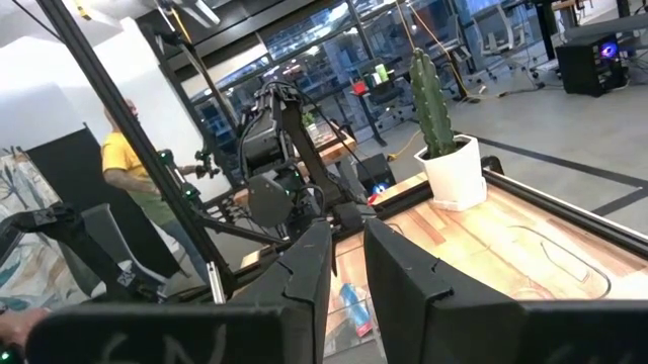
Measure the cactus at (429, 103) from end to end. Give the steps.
True size ~ 23.7 cm
Edges: (415, 50), (443, 154)
Apparent size = sqrt((443 - 415)**2 + (154 - 50)**2) = 108 px
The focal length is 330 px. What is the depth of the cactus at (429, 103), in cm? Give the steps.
Distance = focal length * true size / apparent size = 330 * 23.7 / 108 = 72.4 cm
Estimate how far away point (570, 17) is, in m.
3.247
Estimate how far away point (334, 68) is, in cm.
476.5
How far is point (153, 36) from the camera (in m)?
2.099
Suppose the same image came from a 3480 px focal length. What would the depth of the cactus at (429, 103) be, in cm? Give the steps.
Distance = focal length * true size / apparent size = 3480 * 23.7 / 108 = 763.7 cm
